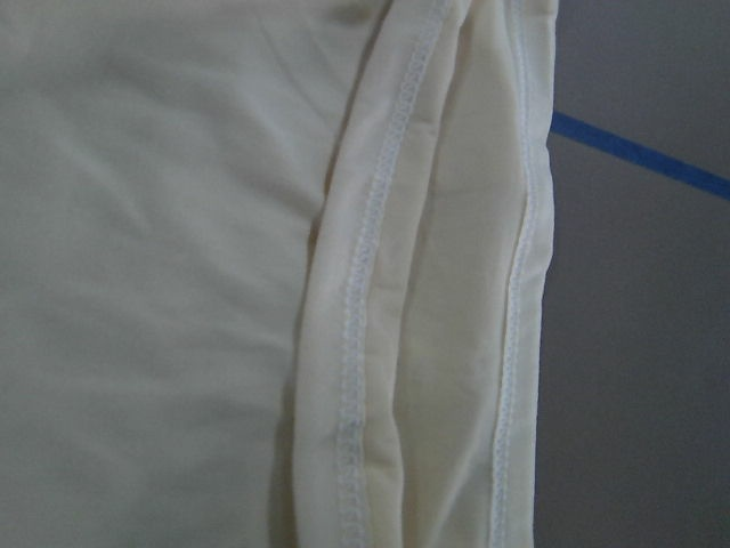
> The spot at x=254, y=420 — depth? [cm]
Approximately 14.9 centimeters.
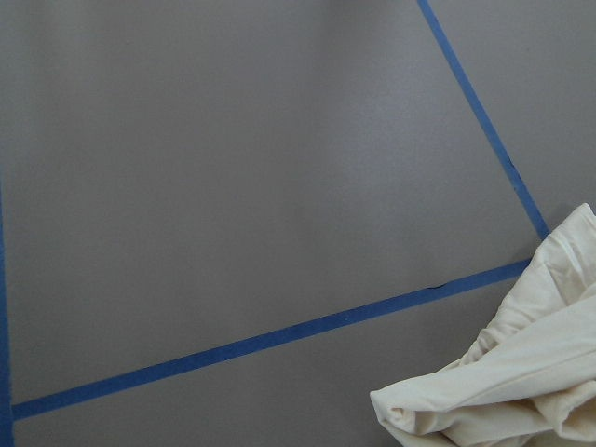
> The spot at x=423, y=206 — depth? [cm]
Approximately 33.9 centimeters.
